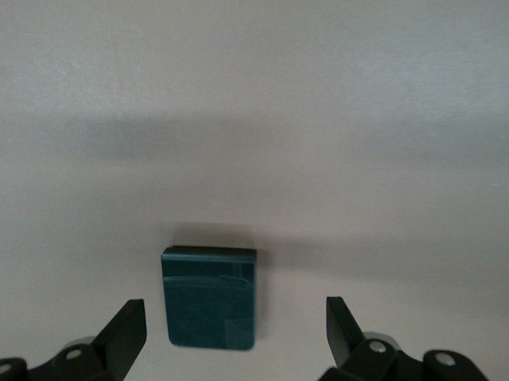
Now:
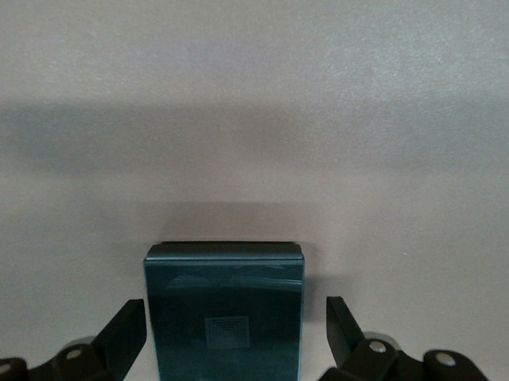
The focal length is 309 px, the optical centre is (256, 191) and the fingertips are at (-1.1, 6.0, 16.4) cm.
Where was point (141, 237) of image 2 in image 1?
[158, 241]
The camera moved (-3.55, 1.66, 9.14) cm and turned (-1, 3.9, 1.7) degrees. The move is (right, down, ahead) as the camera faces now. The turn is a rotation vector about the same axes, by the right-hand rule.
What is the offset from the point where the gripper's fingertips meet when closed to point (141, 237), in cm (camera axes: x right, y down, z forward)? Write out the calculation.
In image 1: (158, 241)
Lens distortion: small
Corrected for the turn = (158, 241) rotated by (1, -3.9, -1.7) degrees = (136, 240)
Parallax in x = 136 − 141 = -5 px, too small to triangulate
Depth ≈ 14.8 cm
Right of the camera = (x − centre x) × depth ÷ focal length = (141 − 256) × 14.8 ÷ 309 = -5.5 cm
Down from the camera = (y − centre y) × depth ÷ focal length = (237 − 191) × 14.8 ÷ 309 = 2.2 cm
From the fingertips = (right, down, depth) − fingertips = (-5.5, 2.2, 14.8) − (-1.1, 6.0, 16.4) = (-4.4, -3.8, -1.6) cm
Between the fingers? no
